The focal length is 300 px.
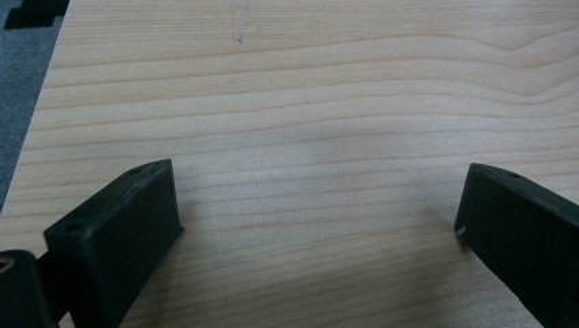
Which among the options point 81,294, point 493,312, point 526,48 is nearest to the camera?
point 81,294

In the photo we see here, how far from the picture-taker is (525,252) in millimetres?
67

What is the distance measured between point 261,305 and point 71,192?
0.251 ft

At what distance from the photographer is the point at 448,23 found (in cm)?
13.8

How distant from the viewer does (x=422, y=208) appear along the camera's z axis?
0.101 m

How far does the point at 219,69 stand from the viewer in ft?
0.412

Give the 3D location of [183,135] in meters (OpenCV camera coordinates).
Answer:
(-0.040, -0.011, 0.112)

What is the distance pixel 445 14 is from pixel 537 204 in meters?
0.113

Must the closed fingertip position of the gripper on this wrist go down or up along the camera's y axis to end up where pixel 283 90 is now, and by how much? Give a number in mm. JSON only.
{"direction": "up", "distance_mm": 37}

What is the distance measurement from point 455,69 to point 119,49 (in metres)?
0.147

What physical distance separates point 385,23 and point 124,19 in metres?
0.122

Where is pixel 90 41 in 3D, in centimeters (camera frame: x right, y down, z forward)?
(-8.9, -5.5, 13.2)

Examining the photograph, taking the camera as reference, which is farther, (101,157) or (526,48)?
(526,48)

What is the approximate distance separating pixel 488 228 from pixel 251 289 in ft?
0.223

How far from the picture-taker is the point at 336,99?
0.392 ft

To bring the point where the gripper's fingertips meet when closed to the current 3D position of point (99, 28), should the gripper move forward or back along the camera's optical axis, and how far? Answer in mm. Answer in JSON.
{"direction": "forward", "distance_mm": 22}

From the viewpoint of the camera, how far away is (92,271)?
56mm

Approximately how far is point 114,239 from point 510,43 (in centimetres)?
16.9

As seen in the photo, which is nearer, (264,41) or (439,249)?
(439,249)

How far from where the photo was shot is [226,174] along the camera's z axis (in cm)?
10.6

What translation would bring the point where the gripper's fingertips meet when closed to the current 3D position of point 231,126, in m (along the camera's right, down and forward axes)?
(-0.032, -0.022, 0.000)

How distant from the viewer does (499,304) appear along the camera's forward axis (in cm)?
8.9

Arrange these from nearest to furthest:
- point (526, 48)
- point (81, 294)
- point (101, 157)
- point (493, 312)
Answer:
point (81, 294) → point (493, 312) → point (101, 157) → point (526, 48)

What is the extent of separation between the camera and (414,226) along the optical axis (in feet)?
0.323

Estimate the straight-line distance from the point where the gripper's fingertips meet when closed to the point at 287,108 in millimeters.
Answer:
31

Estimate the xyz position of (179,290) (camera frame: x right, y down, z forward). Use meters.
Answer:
(-0.033, 0.038, 0.090)
